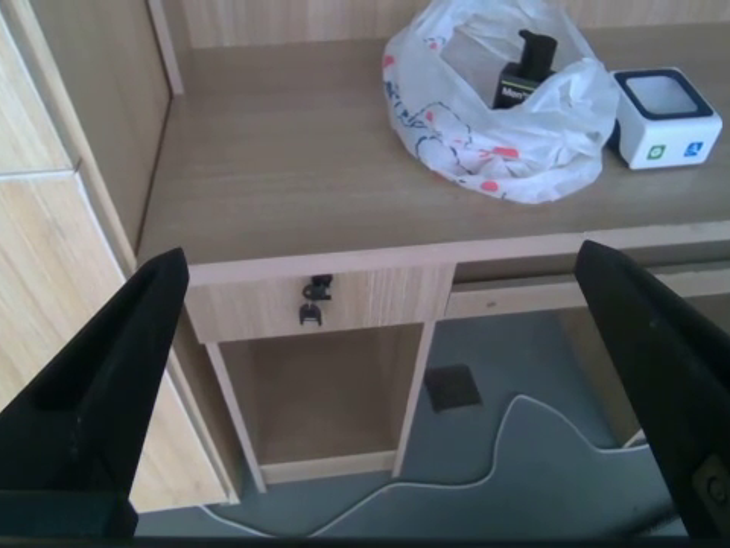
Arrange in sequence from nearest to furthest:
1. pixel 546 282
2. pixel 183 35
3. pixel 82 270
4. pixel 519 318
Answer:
pixel 82 270 < pixel 546 282 < pixel 183 35 < pixel 519 318

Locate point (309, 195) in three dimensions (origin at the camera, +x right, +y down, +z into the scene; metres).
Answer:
(-0.060, -0.082, 0.534)

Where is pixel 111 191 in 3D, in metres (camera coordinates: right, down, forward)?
(-0.219, -0.071, 0.418)

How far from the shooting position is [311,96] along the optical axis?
66.5 cm

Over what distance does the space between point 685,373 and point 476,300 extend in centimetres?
51.4

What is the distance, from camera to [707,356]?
3.71 inches

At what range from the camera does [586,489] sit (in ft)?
3.432

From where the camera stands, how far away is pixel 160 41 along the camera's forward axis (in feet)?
1.990

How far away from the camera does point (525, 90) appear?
525mm

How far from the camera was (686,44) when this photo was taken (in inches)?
32.43

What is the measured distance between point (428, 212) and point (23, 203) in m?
0.368

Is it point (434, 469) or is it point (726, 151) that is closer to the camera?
point (726, 151)

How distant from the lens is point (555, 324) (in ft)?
4.272

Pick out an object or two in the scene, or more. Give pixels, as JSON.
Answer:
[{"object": "bag", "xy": [493, 105]}]

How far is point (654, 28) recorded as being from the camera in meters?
0.859

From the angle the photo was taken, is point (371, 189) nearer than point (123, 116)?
No

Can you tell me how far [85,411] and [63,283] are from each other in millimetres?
447

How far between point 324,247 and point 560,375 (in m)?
0.922
